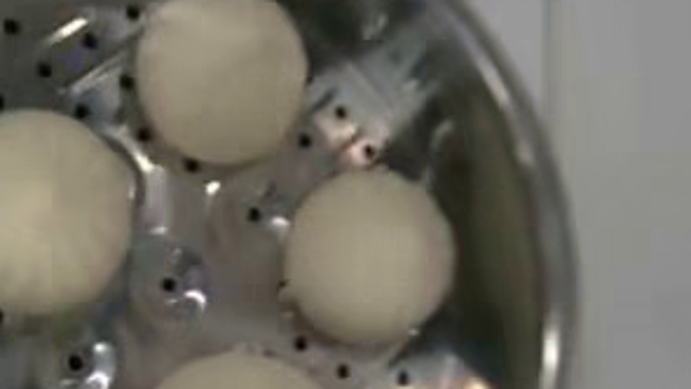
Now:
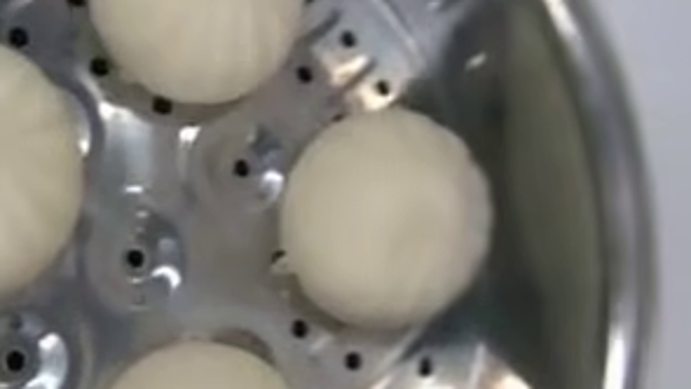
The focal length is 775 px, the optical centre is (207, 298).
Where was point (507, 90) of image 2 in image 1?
[468, 151]
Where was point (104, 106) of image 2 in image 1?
[145, 165]
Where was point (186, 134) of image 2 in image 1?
[210, 188]
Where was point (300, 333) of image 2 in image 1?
[302, 347]
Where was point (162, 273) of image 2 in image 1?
[192, 296]
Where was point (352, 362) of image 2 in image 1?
[342, 371]
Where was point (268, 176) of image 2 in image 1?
[275, 221]
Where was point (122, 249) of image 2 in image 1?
[159, 277]
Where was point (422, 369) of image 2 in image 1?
[400, 379]
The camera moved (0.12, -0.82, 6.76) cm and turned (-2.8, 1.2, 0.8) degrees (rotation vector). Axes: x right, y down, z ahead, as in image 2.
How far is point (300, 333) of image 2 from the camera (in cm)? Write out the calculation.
Same point in image 1: (302, 347)
Lens distortion: small
Corrected for the turn = (302, 347) rotated by (2.8, -1.2, -0.8) degrees = (286, 308)
Disparity in y = 308 − 333 = -25 px
Pixels from centre = 308 − 298 = 10 px
Depth = (focal length × move down − pixels from centre × move ahead) / disparity = (775 × (-0.82) − 10 × 6.76) / (-25) = (-635.5 − 67.6) / (-25) = -703.1 / (-25) = 28.1 cm
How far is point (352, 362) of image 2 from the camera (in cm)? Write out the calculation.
Same point in image 1: (342, 371)
Lens distortion: small
Corrected for the turn = (342, 371) rotated by (2.8, -1.2, -0.8) degrees = (326, 331)
Disparity in y = 331 − 362 = -31 px
Pixels from centre = 331 − 298 = 33 px
Depth = (focal length × move down − pixels from centre × move ahead) / disparity = (775 × (-0.82) − 33 × 6.76) / (-31) = (-635.5 − 223.08) / (-31) = -858.58 / (-31) = 27.7 cm
